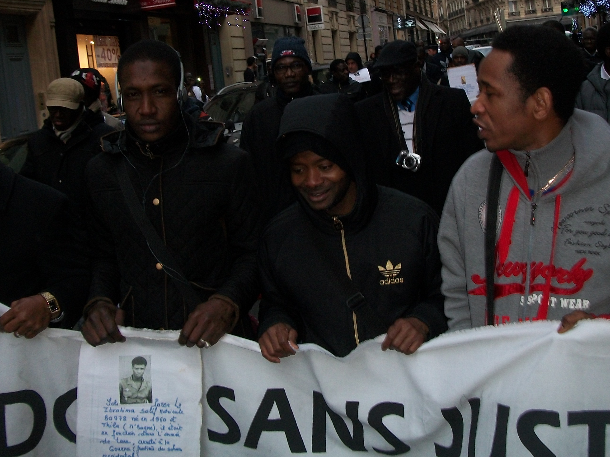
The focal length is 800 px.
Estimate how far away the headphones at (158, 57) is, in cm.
203.0
